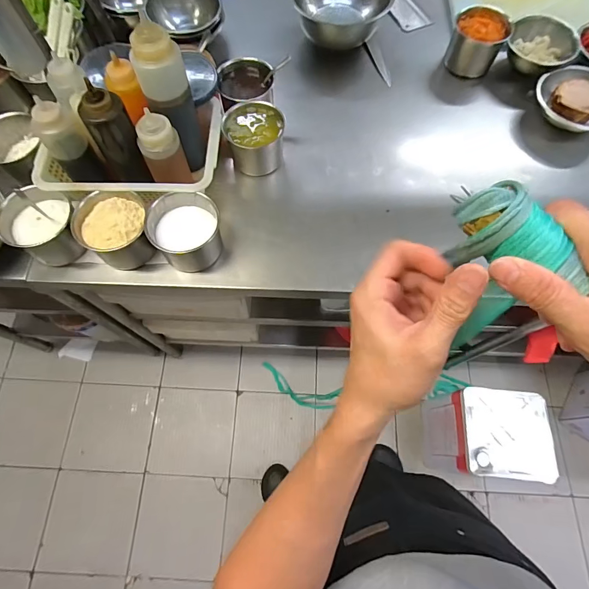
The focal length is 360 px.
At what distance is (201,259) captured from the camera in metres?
0.651

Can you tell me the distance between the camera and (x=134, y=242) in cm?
61.2

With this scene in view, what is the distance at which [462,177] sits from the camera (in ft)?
2.472

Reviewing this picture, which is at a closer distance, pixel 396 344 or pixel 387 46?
pixel 396 344

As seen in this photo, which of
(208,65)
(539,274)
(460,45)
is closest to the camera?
(539,274)

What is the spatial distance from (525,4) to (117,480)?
6.107 ft

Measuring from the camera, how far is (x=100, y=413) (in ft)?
4.521

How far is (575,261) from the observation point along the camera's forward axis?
210 mm

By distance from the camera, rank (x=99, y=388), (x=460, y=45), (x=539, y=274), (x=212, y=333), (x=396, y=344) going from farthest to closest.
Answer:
(x=99, y=388) > (x=212, y=333) > (x=460, y=45) > (x=396, y=344) > (x=539, y=274)

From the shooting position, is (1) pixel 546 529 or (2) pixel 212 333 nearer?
(2) pixel 212 333

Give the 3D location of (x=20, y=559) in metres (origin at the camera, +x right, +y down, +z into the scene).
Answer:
(-0.927, 0.894, 1.223)

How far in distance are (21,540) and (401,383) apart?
1595 millimetres

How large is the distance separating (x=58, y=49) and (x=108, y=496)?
1.328 m

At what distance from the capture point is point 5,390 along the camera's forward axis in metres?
1.473

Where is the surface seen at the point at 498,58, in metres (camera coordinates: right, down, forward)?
(0.470, -0.545, 0.845)

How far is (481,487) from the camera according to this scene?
4.276 ft

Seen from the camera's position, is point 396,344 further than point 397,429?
No

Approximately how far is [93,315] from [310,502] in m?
0.872

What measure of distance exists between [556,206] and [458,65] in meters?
0.811

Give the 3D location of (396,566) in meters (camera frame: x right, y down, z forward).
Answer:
(0.097, 0.259, 0.351)

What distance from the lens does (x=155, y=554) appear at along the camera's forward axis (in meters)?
1.222

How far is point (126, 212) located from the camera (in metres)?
0.600

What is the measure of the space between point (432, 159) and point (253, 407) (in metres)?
1.051
